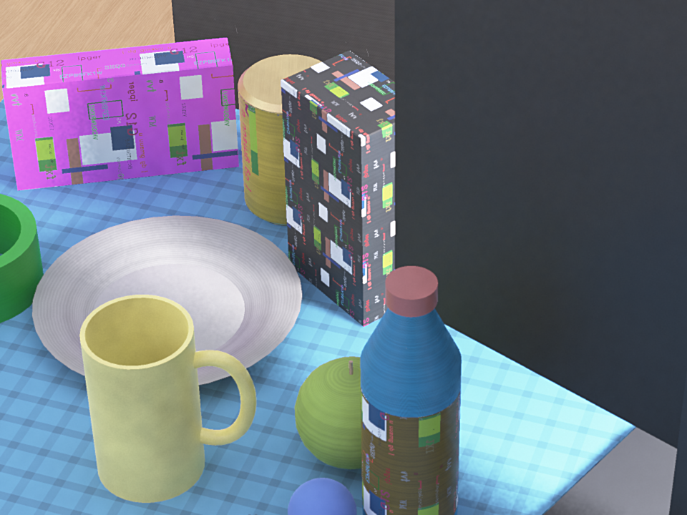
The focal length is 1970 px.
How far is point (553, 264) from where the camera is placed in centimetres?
116.5

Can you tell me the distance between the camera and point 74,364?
1.336 m

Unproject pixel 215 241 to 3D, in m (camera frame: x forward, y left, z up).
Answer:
(1.444, 0.094, 0.012)

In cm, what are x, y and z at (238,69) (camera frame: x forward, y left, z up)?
(197.4, 10.5, 18.8)

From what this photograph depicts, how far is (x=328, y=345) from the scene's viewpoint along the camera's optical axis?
1.372 meters

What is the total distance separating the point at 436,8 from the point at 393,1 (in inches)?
29.33

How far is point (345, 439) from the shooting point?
1.236 meters

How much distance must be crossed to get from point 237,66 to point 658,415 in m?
0.900

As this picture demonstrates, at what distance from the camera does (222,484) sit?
1.268m

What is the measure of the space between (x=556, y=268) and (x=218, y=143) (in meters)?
0.427

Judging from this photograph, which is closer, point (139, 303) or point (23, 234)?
point (139, 303)

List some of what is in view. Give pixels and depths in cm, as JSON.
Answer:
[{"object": "bottle", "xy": [410, 403], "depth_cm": 114.1}, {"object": "box", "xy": [341, 181], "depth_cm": 132.6}]

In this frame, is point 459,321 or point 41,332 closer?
point 459,321

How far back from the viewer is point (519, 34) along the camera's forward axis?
1.089 meters

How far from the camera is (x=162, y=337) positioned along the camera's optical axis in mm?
1254

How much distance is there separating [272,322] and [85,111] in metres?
0.238

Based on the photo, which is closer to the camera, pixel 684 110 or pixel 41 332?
pixel 684 110

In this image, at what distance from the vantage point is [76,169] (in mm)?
1512
